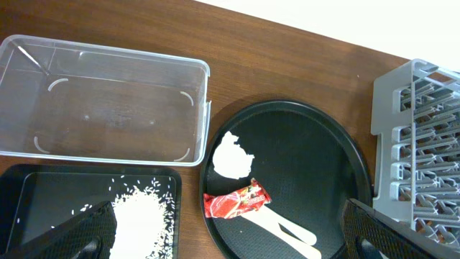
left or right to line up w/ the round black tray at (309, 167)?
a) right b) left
a
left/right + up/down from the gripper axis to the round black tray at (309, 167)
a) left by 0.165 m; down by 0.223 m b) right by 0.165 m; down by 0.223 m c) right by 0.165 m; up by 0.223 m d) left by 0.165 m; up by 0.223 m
b
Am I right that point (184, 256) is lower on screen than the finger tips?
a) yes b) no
a
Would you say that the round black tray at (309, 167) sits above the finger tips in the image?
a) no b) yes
b
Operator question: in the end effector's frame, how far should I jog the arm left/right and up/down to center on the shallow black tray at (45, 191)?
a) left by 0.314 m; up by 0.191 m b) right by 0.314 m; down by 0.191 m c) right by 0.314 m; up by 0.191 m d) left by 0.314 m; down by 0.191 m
d
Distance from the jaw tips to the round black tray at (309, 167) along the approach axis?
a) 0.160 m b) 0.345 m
b
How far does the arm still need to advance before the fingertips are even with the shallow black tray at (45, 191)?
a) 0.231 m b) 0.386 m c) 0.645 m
a
